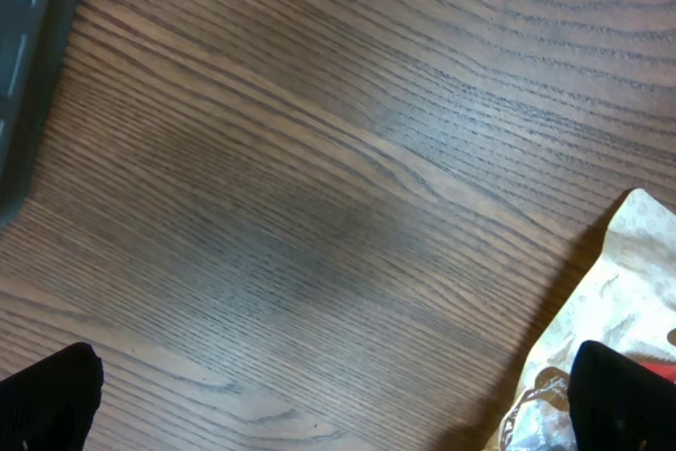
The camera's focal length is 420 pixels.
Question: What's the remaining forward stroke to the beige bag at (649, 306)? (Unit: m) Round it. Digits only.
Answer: 0.08

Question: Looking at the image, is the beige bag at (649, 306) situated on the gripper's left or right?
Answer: right

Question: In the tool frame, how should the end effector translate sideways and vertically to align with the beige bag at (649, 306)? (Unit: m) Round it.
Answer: 0.15 to the right, 0.05 down

